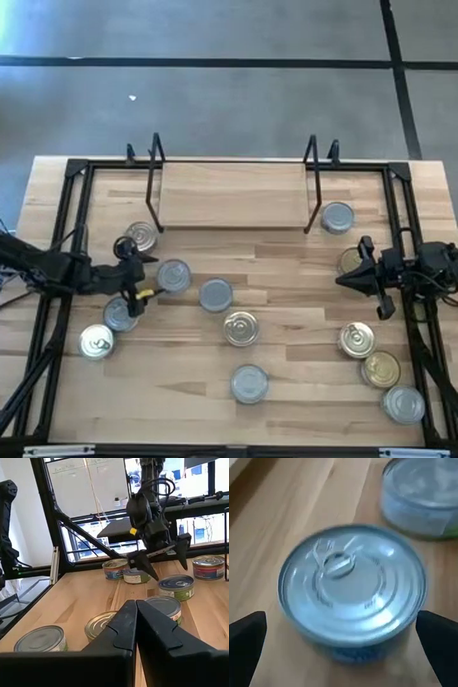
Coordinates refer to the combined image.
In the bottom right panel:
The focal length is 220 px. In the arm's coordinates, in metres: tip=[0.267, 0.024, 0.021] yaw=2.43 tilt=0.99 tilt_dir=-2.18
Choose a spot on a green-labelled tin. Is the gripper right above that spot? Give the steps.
Green-labelled tin: at (439, 492)
Where the gripper would land: (345, 627)
Error right in the image ≈ 0.076 m
Error up in the image ≈ 0.103 m
Image right, in the arm's axes = (cos(yaw), sin(yaw)) = (cos(2.43), sin(2.43)) = (-0.757, 0.653)
Image up, in the arm's axes = (-sin(yaw), cos(yaw)) = (-0.653, -0.757)
Move = error right × image right + error up × image up = 0.076 × (-0.757, 0.653) + 0.103 × (-0.653, -0.757) = (-0.125, -0.028) m
New position = tip + move = (0.267, 0.024) + (-0.125, -0.028) = (0.142, -0.004) m
Length of the move = √((-0.125)² + (-0.028)²) = 0.128 m
Lined up (within 0.02 m)? 0.128 ≥ 0.02, so no
